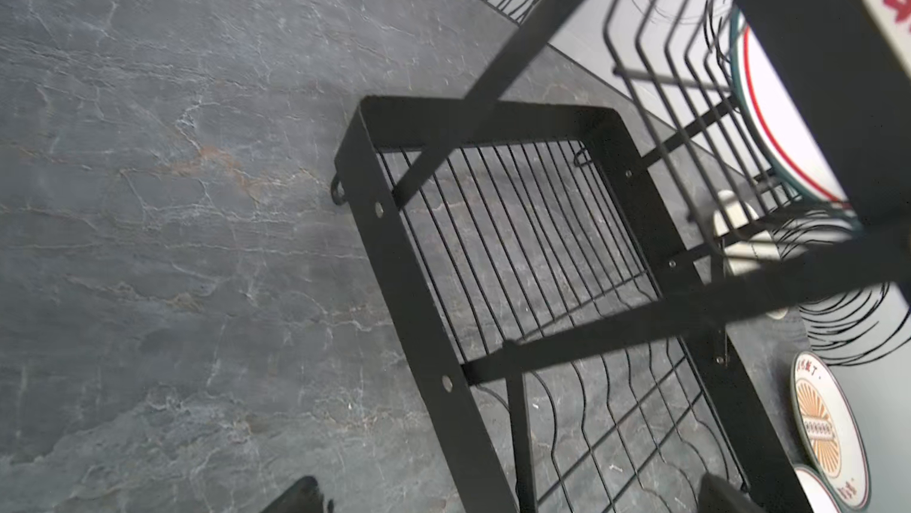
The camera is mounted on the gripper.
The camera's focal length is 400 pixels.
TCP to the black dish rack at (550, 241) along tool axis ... 11 inches
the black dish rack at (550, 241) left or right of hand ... right
